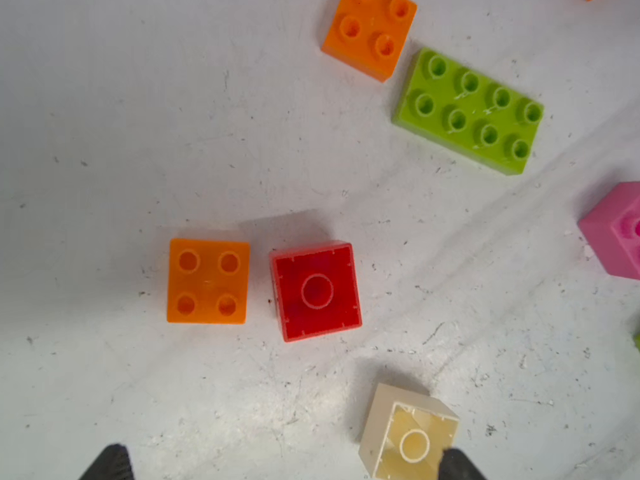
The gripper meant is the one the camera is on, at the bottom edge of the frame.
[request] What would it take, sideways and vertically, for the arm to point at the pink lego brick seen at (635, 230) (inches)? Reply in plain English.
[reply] Before approaching the pink lego brick seen at (635, 230), the arm must first move 6.0 inches to the right and 0.0 inches up.
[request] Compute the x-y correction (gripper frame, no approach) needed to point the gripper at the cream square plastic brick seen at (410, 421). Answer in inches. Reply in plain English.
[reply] The sideways and vertical offset from the gripper's axis to the cream square plastic brick seen at (410, 421) is 1.9 inches to the right and 2.3 inches down.
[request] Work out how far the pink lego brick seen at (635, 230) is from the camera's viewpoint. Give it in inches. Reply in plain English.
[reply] The z-distance from the camera to the pink lego brick seen at (635, 230) is 7.4 inches.
